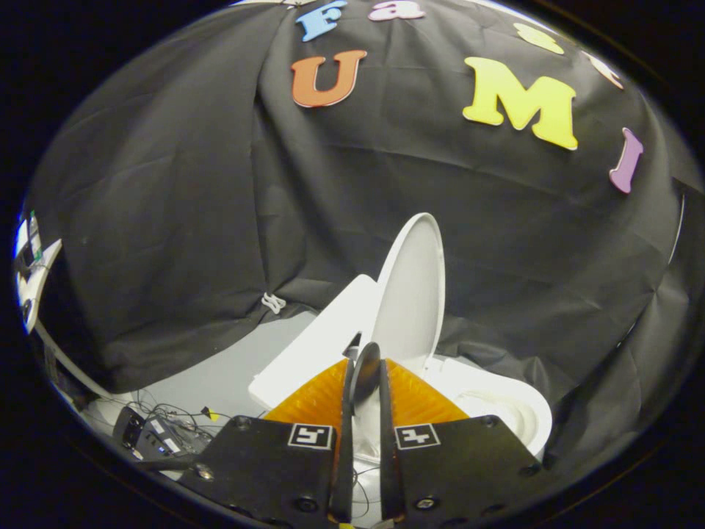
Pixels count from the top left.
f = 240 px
tank (x, y)	319,344
the toilet bowl camera depth (centimeters)	36.1
shallower of the spot at pixel 344,200 and the spot at pixel 220,383	spot at pixel 220,383
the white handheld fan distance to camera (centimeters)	Not found.
the grey floor seen at 224,372/the spot at pixel 217,255 farther from lens	spot at pixel 217,255
